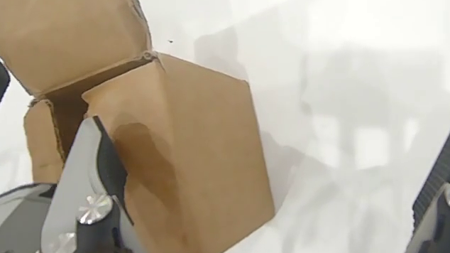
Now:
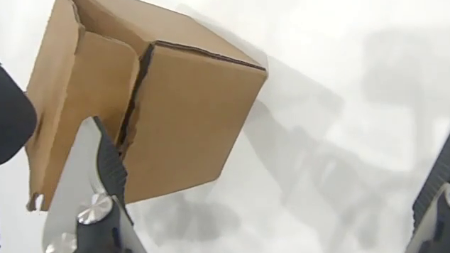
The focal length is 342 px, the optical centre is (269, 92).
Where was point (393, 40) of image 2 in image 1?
[333, 143]
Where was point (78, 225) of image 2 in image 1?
on the gripper
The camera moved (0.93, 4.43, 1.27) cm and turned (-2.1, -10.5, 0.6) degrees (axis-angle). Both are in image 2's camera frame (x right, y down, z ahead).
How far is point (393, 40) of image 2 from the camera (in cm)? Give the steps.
Match in image 1: (333, 143)
Lens distortion: small
Corrected for the turn = (333, 143) rotated by (2.1, 10.5, -0.6) degrees = (401, 132)
Disparity in y = 132 - 40 = 92 px
Pixels from centre = 132 - 92 = 40 px
Depth = (focal length * move down - pixels from centre * move ahead) / disparity = (342 * 4.43 - 40 * 1.27) / 92 = (1515.06 - 50.8) / 92 = 1464.26 / 92 = 15.9 cm
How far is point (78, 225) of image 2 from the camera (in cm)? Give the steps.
Match in image 1: it moves with the camera, so can't triangulate
Depth by eye ~ 7.6 cm
